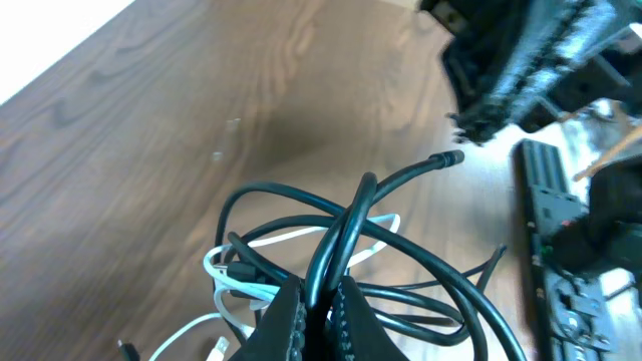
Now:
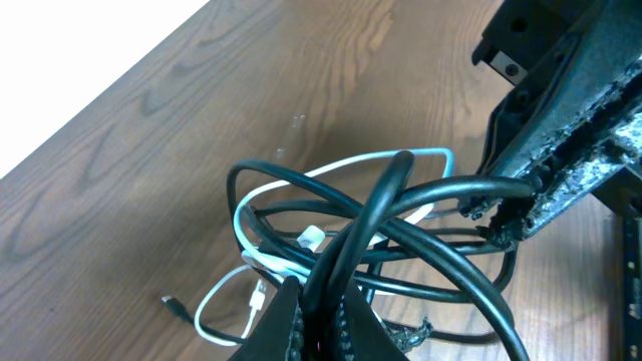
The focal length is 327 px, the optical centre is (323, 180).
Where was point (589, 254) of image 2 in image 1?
[500, 219]
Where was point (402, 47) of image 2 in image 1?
[326, 52]
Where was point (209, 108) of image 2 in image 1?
[135, 116]
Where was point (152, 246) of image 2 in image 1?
[83, 263]
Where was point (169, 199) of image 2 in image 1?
[98, 212]
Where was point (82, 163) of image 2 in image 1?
out of view
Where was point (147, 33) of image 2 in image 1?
[55, 39]
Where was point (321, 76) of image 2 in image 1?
[252, 81]
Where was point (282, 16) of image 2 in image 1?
[206, 24]
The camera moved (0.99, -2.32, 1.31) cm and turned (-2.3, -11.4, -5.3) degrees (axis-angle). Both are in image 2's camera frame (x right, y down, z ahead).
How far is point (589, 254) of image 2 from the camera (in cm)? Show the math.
In image 1: (500, 219)
Lens distortion: small
Corrected for the turn = (500, 219) rotated by (2.3, 11.4, 5.3) degrees = (590, 232)
Parallax in y = 232 - 254 = -22 px
Pixels from centre = 232 - 180 = 52 px
Depth = (focal length * move down - pixels from centre * move ahead) / parallax = (327 * (-2.32) - 52 * 1.31) / (-22) = (-758.64 - 68.12) / (-22) = -826.76 / (-22) = 37.6 cm
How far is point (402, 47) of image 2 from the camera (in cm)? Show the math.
In image 1: (326, 52)
Lens distortion: small
Corrected for the turn = (326, 52) rotated by (2.3, 11.4, 5.3) degrees = (406, 37)
Parallax in y = 37 - 47 = -10 px
Pixels from centre = 37 - 180 = -143 px
Depth = (focal length * move down - pixels from centre * move ahead) / parallax = (327 * (-2.32) - (-143) * 1.31) / (-10) = (-758.64 - (-187.33)) / (-10) = -571.31 / (-10) = 57.1 cm
